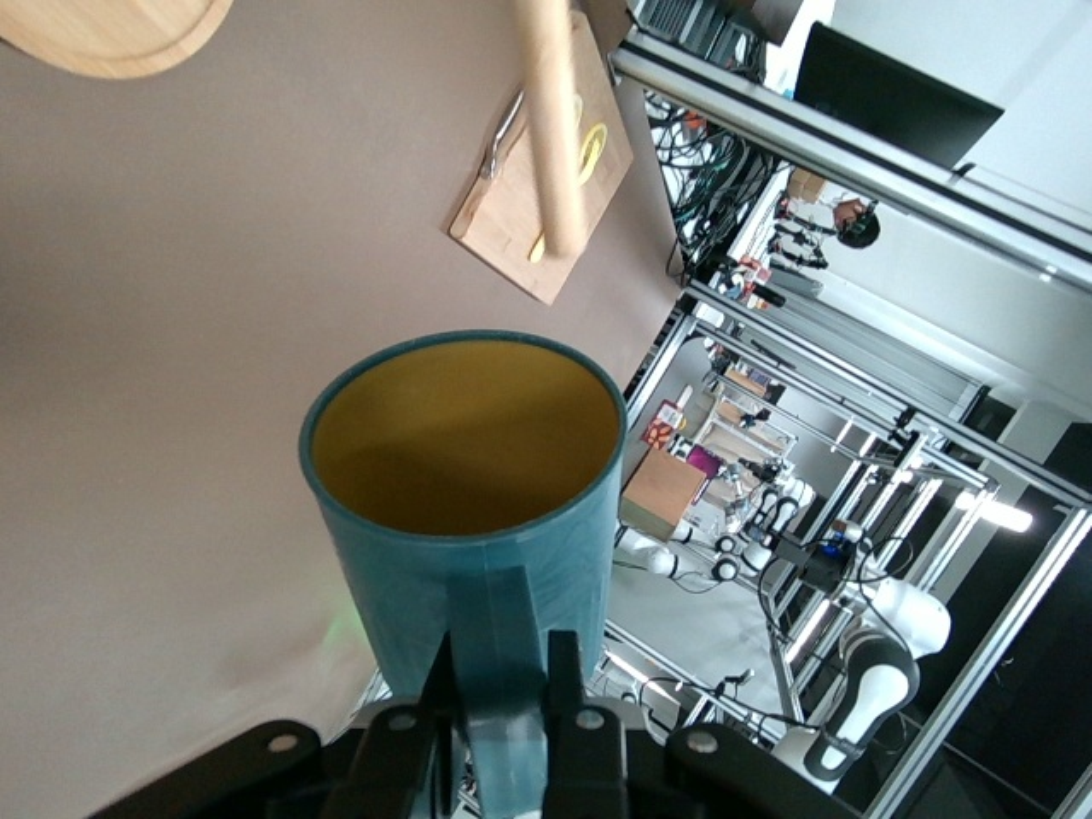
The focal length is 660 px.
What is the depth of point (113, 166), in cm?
33.0
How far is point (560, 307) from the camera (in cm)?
104.6
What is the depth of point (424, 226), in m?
0.595
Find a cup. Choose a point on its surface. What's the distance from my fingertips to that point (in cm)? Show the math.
Where the fingertips would meet: pixel (509, 666), depth: about 16.4 cm
Cup: pixel (461, 453), depth: about 21.8 cm
Ahead = object depth - fingertip depth = 21.8 - 16.4 = 5.4 cm
Right of the fingertips: about -1.9 cm
Down from the fingertips: about -5.0 cm
Straight-line distance = sqrt(ahead^2 + right^2 + down^2) = sqrt(5.4^2 + (-1.9)^2 + (-5.0)^2) = 7.6 cm
